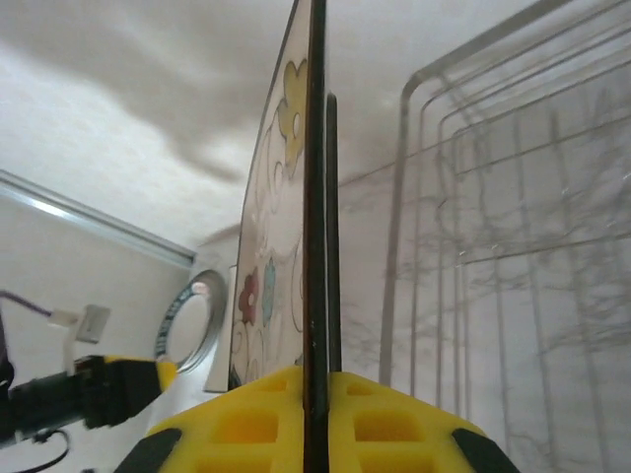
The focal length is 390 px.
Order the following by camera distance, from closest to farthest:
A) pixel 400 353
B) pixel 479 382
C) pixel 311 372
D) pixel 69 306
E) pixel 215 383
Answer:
pixel 311 372
pixel 479 382
pixel 400 353
pixel 215 383
pixel 69 306

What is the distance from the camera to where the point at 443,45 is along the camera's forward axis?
0.376 metres

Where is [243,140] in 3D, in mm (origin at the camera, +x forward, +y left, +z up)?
(541, 101, 139)

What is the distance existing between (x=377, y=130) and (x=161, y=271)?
2.153 feet

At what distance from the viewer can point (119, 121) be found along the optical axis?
0.535 meters

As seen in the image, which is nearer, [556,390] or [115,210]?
[556,390]

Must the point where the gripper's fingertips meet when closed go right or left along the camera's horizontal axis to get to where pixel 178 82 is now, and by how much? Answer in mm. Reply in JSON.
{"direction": "left", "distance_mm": 162}

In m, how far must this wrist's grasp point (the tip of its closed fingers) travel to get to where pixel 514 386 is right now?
0.304

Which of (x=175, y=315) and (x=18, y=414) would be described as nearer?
(x=18, y=414)

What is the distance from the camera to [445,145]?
495 millimetres

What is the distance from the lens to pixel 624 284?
0.303m

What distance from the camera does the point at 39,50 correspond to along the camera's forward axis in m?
0.436

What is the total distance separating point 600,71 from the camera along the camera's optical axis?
0.369m

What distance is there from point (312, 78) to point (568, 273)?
0.332 metres

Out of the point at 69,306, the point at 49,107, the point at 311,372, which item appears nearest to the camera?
the point at 311,372

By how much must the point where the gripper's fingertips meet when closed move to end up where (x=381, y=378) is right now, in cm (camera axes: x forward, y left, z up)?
(33.2, -7.2, -11.7)

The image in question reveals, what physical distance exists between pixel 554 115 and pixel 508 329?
0.747 feet

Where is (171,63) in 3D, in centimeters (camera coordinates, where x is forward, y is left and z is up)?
(43.1, 16.1, 19.7)

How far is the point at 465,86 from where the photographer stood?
412mm

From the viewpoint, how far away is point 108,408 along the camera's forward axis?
0.396m

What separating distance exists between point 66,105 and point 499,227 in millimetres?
564

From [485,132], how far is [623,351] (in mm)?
270

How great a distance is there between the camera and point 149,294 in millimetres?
890

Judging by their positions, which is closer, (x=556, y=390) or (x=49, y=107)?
(x=556, y=390)

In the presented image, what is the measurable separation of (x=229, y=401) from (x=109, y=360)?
1.334 ft

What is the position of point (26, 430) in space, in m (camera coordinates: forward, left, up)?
(0.375, 0.282, -0.186)

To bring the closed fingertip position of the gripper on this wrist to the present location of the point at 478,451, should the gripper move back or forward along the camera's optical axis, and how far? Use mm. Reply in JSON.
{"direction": "back", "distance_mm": 36}
